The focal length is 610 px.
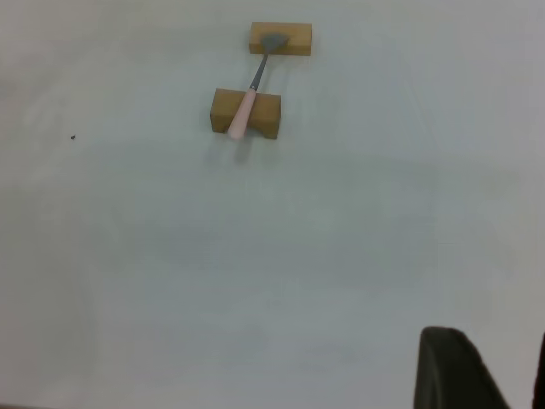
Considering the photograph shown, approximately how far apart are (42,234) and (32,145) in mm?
90

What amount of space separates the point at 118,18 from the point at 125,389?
36.4 centimetres

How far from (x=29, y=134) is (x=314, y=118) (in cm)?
25.6

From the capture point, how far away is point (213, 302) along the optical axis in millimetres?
473

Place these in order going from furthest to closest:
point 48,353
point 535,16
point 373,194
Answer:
1. point 535,16
2. point 373,194
3. point 48,353

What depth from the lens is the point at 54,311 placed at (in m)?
0.467

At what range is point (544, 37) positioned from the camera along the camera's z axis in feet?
1.983

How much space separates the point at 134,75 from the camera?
0.575m

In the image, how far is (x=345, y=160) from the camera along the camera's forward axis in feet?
1.756

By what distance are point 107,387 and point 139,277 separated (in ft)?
0.282

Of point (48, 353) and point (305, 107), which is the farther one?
point (305, 107)

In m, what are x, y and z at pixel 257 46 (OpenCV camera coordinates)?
(-0.014, -0.152, 0.585)

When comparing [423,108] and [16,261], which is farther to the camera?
[423,108]

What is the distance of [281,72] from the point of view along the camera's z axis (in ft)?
1.903

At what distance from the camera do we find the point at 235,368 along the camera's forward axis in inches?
17.69

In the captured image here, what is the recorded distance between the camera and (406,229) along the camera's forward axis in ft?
1.657

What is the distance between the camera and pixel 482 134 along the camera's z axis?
550 millimetres

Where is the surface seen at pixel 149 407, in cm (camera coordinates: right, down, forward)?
(-8.8, 14.5, 43.5)

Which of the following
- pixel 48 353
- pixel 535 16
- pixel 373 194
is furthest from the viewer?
pixel 535 16

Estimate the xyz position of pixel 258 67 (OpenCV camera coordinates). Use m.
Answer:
(-0.013, -0.131, 0.583)

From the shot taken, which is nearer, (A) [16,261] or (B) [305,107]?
(A) [16,261]

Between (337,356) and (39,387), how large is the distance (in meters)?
0.218

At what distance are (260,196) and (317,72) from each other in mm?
145
